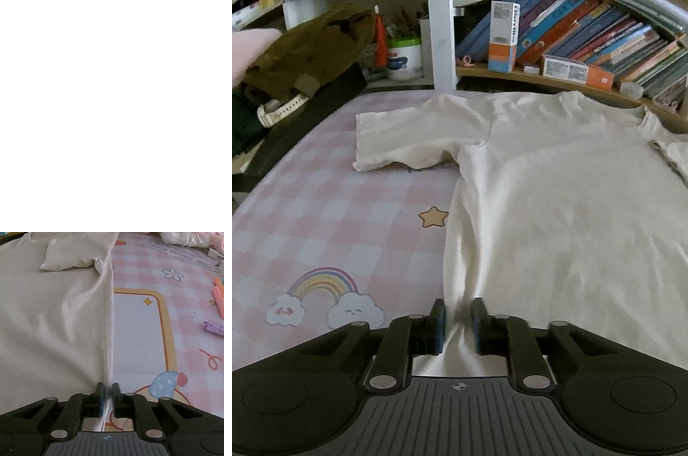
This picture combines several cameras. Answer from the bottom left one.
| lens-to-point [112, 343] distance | 19.6 centimetres. |
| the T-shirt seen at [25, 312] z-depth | 22.6 centimetres. |
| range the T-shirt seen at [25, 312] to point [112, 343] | 15.0 centimetres. |
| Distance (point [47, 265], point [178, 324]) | 27.2 centimetres. |
